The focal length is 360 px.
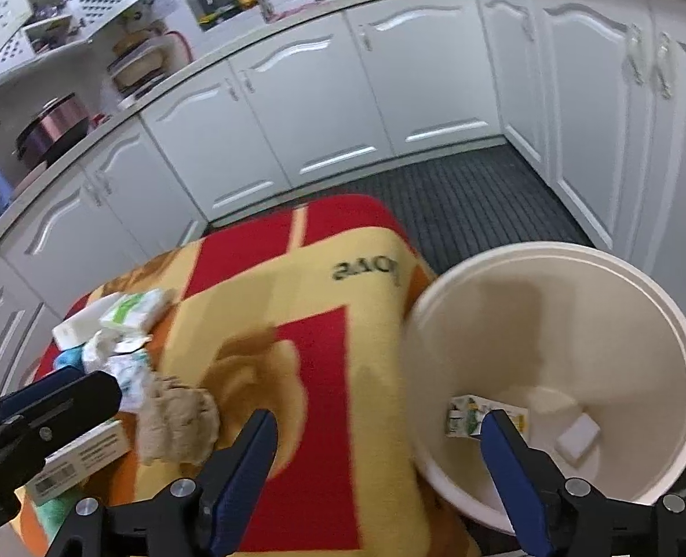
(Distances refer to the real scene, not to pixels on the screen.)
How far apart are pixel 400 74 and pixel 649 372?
1.259m

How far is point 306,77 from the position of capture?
1187 mm

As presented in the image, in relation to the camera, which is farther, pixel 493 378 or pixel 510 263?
pixel 493 378

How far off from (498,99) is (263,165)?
995mm

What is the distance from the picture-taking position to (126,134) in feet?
3.795

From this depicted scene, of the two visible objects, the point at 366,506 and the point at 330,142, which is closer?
the point at 366,506

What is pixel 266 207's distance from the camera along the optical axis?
5.215ft

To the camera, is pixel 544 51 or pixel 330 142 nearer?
pixel 544 51

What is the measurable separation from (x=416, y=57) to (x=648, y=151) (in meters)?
0.945

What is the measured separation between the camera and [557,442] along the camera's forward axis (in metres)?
0.358

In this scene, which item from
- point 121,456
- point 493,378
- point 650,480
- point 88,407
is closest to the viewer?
point 88,407

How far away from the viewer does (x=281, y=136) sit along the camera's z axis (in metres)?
1.361

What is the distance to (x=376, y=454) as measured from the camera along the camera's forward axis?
6.66 inches

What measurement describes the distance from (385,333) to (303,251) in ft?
0.396

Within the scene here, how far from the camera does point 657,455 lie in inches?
7.17

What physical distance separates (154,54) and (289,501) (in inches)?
79.43

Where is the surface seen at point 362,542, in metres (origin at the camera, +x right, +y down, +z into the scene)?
(0.007, 0.124, 0.136)

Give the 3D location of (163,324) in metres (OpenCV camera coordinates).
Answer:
(-0.181, 0.041, 0.326)

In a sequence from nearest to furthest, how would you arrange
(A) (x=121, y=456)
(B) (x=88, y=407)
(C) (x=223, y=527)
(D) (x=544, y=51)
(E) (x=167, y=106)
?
1. (C) (x=223, y=527)
2. (B) (x=88, y=407)
3. (A) (x=121, y=456)
4. (D) (x=544, y=51)
5. (E) (x=167, y=106)

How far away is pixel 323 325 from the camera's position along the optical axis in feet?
0.800

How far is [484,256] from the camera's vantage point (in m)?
0.322

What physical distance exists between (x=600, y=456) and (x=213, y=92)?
1.552 m

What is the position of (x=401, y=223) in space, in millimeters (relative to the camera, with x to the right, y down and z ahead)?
(191, -186, 1175)
